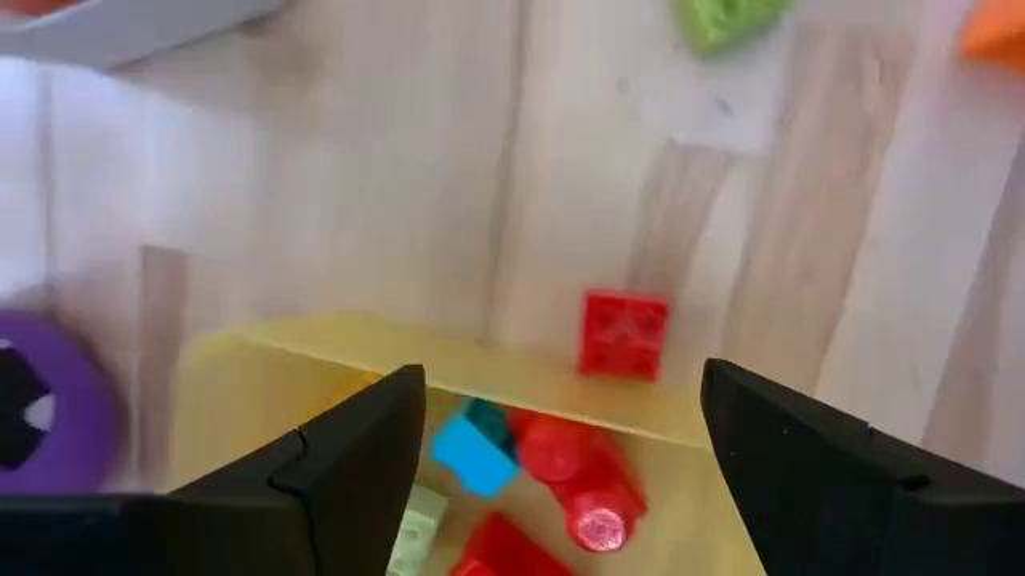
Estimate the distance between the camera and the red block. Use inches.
8.2in
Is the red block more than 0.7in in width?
yep
